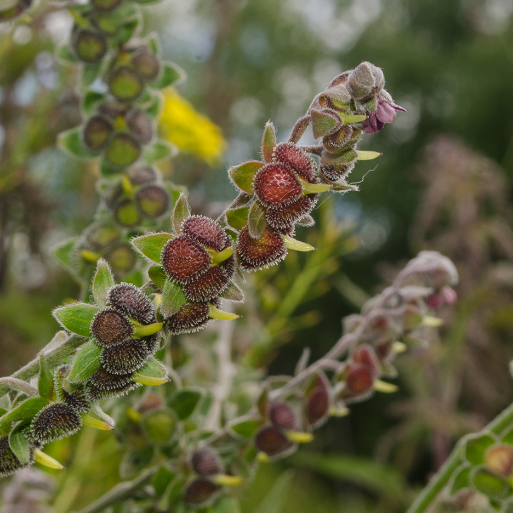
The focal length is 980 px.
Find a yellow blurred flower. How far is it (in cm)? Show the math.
Position in the image: (190, 129)
Edges: (164, 102), (220, 158)
Size in pixels = sqrt((220 - 164)^2 + (158 - 102)^2) = 79 px
Physical size ≈ 2.0 cm
Depth = focal length * physical size / size in pixels = 980 * 2.0 / 79 = 24.8 cm
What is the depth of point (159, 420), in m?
0.128
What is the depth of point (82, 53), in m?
0.134
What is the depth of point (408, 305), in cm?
13.1
